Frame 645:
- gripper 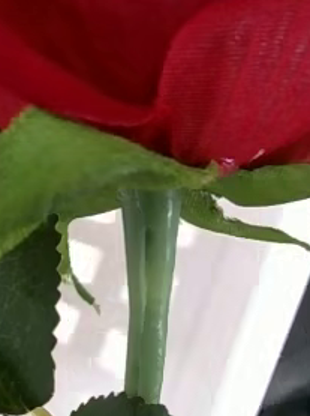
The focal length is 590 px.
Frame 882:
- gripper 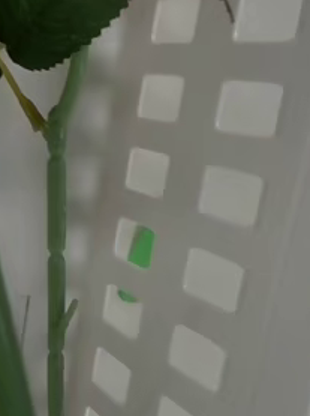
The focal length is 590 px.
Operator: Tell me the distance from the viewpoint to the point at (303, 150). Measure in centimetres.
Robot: 15.4 cm.
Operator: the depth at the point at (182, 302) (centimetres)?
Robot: 18.7 cm.
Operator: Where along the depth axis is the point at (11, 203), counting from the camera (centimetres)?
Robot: 19.6 cm.
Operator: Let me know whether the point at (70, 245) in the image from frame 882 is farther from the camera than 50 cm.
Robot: Nope.
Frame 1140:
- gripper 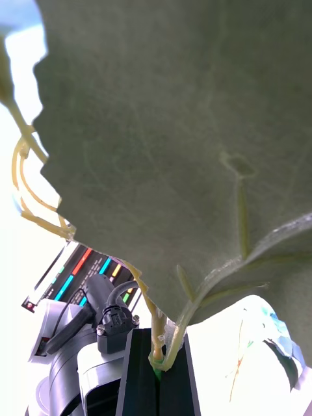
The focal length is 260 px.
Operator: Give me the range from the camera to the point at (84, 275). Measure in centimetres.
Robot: 176.5 cm.
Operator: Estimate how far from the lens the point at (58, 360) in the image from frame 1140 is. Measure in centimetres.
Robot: 23.2 cm.
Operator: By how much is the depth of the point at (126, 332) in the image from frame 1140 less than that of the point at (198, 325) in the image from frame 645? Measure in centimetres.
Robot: 6.5 cm.
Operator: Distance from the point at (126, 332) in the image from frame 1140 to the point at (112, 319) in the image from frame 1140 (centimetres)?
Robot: 1.0 cm.
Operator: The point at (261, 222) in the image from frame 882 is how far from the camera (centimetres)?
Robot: 16.3 cm.
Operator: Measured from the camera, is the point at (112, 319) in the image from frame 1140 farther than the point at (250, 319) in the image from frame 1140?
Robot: Nope.
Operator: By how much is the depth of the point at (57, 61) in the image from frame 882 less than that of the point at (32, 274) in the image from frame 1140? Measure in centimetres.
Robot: 188.3 cm.
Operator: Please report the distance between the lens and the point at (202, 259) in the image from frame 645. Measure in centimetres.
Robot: 20.0 cm.
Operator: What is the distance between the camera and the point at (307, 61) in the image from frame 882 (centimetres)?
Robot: 15.4 cm.
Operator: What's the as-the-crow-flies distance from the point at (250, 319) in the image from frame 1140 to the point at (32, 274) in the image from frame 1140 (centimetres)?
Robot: 200.9 cm.
